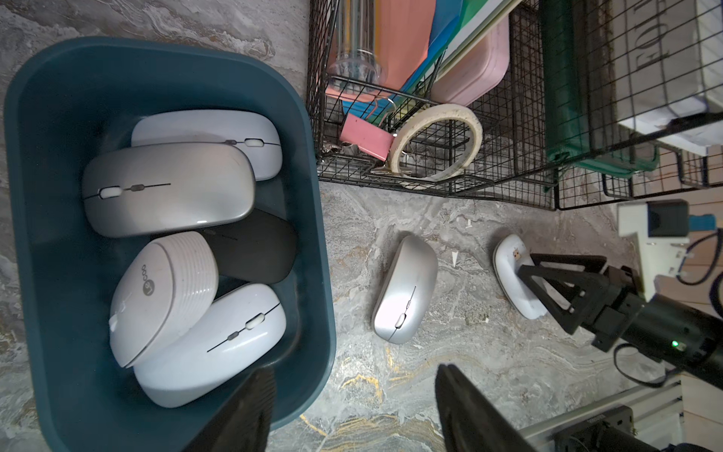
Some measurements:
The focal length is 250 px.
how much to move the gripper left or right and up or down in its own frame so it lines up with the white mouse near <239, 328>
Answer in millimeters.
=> Left 92 millimeters, down 69 millimeters.
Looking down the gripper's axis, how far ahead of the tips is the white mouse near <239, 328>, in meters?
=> Around 0.086 meters.
